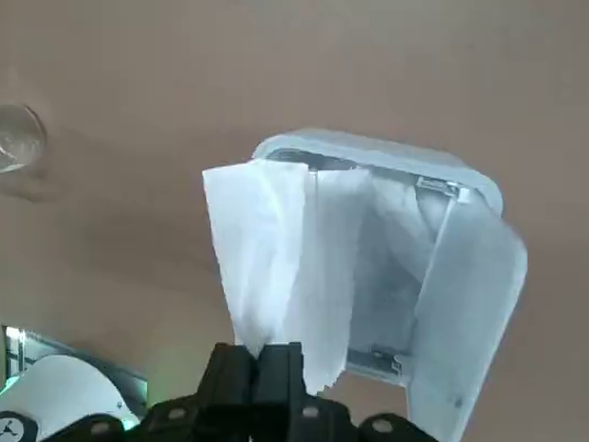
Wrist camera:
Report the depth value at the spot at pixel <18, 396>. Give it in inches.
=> 17.4 inches
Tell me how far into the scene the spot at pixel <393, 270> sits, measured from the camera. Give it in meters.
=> 0.303 meters
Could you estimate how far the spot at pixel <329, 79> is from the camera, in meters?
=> 0.351 meters
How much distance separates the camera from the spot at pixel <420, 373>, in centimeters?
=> 24.9 centimeters
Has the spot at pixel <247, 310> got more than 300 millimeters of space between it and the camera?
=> No
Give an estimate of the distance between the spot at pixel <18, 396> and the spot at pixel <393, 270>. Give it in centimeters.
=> 42.3 centimeters
